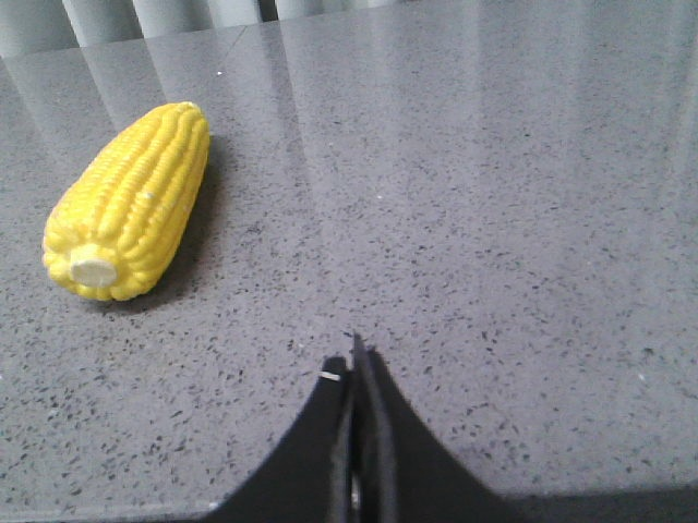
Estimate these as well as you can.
Q1. Would you need to slide right to line up with the corn? Answer yes or no.
A1. no

Q2. how far ahead along the gripper direction is the corn
(Unit: cm)
A2. roughly 10.0 centimeters

